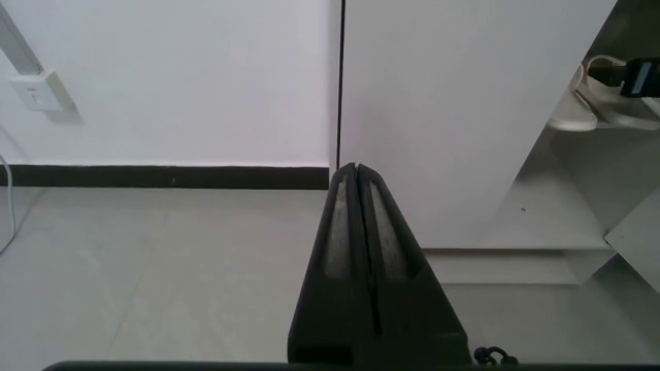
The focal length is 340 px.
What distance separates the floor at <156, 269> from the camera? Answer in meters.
around 0.589 m
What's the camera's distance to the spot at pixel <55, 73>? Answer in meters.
around 0.542 m
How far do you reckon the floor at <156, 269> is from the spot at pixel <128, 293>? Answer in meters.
around 0.055 m
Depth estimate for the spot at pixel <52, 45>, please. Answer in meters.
around 0.514 m
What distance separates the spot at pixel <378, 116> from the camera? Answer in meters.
around 0.323 m
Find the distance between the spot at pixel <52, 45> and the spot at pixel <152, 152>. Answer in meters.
around 0.216 m
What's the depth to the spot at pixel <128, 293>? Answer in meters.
around 0.562 m
